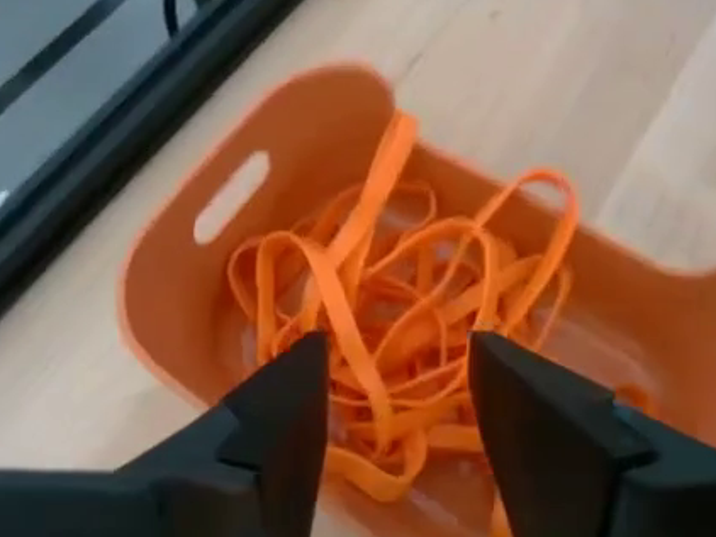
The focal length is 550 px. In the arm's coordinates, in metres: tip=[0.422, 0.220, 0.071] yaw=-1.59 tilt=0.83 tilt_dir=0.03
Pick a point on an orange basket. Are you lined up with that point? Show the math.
Orange basket: pixel (711, 339)
Where the gripper would land if lowered straight down: (396, 410)
Gap right in the image ≈ 0.087 m
Gap up in the image ≈ 0.019 m
Image right, in the arm's axes = (cos(yaw), sin(yaw)) = (cos(-1.59), sin(-1.59)) = (-0.019, -1.000)
Image up, in the arm's axes = (-sin(yaw), cos(yaw)) = (1.000, -0.019)
Move = gap right · image right + gap up · image up = 0.087 · (-0.019, -1.000) + 0.019 · (1.000, -0.019) = (0.017, -0.087) m
Goal = tip + move = (0.422, 0.220) + (0.017, -0.087) = (0.439, 0.133) m
Distance to move = √(0.017² + (-0.087)²) = 0.089 m
Lined up (within 0.02 m)? 0.089 ≥ 0.02, so no
